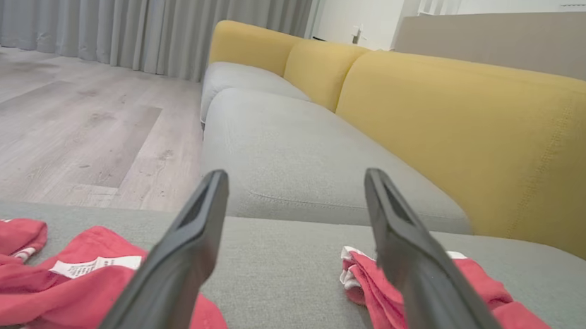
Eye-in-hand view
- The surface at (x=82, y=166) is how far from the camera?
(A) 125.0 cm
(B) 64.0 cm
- A
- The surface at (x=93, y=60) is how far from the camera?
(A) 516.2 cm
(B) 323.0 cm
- B
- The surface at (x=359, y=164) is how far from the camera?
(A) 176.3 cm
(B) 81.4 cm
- B
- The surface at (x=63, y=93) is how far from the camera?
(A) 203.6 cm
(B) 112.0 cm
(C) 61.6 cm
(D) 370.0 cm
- A
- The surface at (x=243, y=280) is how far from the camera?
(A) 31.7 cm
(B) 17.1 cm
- A
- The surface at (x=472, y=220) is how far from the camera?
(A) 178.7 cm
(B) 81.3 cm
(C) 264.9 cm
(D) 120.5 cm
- B
